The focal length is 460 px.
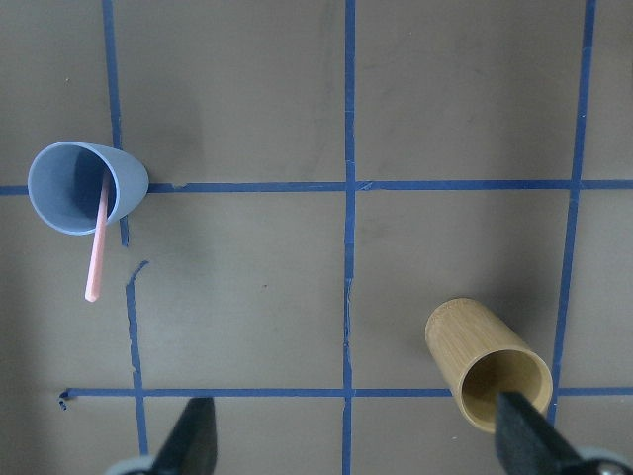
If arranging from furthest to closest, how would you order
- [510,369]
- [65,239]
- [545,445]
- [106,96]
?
[65,239] > [106,96] > [510,369] > [545,445]

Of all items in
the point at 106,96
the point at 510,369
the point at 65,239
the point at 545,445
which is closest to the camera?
the point at 545,445

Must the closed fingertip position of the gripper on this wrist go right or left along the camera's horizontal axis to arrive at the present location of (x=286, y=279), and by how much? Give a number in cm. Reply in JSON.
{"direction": "left", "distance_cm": 4.8}

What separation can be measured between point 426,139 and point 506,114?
0.277 feet

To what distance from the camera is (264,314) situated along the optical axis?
51.9cm

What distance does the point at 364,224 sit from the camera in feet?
1.630

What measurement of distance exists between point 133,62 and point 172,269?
22.0 centimetres

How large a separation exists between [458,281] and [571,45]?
0.265m

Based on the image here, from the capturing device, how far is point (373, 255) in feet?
1.652

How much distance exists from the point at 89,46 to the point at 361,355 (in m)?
0.438

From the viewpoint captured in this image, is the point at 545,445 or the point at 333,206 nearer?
the point at 545,445

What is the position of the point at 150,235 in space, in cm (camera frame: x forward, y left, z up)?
(50.4, 18.4, 0.3)

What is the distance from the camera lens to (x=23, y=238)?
50.8 cm

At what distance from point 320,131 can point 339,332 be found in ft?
0.735

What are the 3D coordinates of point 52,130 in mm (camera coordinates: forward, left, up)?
(484, 280, 113)

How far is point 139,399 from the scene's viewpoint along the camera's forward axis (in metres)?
0.543

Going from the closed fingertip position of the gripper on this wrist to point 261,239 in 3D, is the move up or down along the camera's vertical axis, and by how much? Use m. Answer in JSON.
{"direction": "up", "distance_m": 0.055}

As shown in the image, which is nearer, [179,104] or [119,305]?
[179,104]

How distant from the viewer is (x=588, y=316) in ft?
1.682

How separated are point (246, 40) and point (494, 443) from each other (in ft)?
1.743

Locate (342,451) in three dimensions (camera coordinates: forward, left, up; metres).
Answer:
(0.551, -0.029, -0.257)

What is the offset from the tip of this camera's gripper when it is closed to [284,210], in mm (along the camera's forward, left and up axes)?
(335, 49, 87)

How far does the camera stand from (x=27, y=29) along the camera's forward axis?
0.463 metres

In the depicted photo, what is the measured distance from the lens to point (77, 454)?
1.837 feet

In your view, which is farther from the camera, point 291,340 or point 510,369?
point 291,340

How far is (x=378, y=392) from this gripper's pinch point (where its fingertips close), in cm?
39.9

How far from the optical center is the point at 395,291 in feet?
1.677
